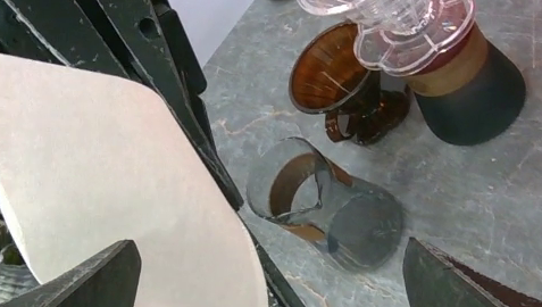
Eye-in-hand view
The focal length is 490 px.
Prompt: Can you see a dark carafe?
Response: yes

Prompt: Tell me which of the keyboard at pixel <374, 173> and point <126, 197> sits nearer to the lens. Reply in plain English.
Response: This image doesn't seem to have a keyboard in it.

